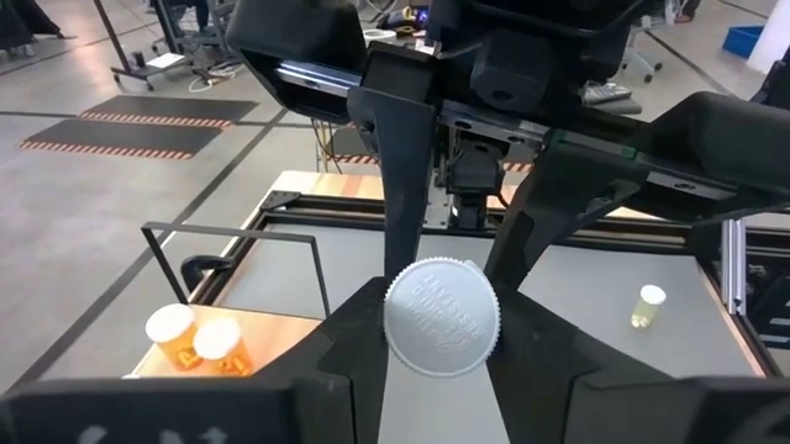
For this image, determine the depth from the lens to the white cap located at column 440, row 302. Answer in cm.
It's 9cm away.
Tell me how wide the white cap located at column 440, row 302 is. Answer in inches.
Probably around 1in.
